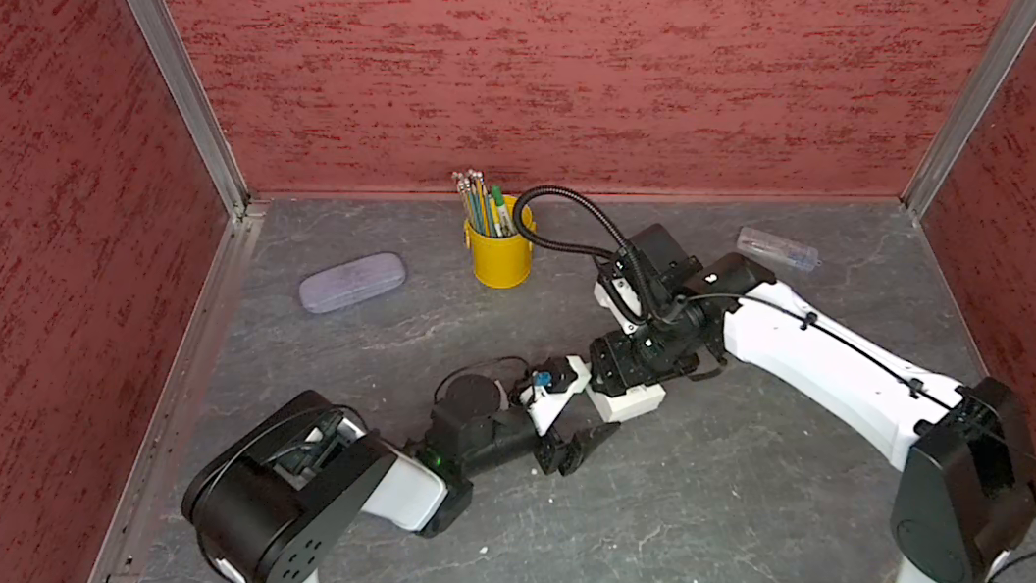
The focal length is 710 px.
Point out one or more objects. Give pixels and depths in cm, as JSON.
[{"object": "purple glasses case", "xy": [334, 286], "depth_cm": 107.4}]
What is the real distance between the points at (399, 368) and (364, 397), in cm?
6.3
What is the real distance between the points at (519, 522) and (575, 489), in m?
0.083
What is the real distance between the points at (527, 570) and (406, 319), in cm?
41.2
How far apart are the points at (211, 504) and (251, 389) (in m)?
0.543
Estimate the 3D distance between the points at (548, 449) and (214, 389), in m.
0.514
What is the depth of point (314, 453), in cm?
55.8
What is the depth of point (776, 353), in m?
0.582
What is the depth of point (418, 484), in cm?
65.4
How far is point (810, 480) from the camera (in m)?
0.922
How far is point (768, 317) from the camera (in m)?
0.581
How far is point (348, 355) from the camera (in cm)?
103.3
